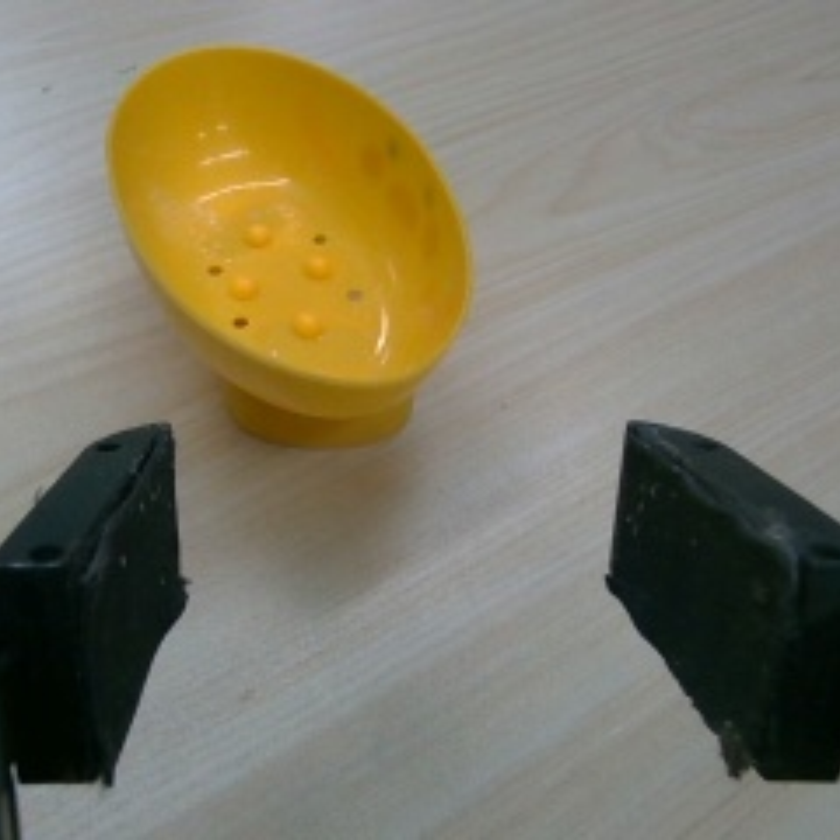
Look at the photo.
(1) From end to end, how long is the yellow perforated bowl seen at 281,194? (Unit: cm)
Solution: 11.6
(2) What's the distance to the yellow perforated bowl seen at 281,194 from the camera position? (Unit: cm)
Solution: 21.8
